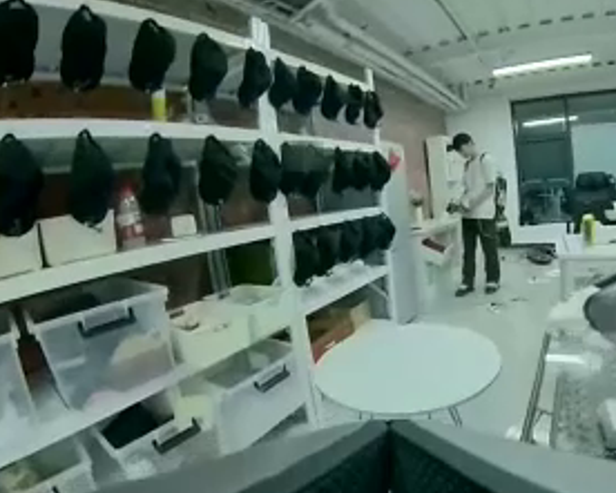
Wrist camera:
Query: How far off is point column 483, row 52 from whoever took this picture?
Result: 3223 mm
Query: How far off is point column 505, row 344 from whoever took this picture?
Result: 1986 mm
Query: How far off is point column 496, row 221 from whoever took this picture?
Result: 2938 mm
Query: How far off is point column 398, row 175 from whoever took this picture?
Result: 2533 mm
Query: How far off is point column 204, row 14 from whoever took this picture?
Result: 1941 mm
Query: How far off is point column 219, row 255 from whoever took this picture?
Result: 1984 mm
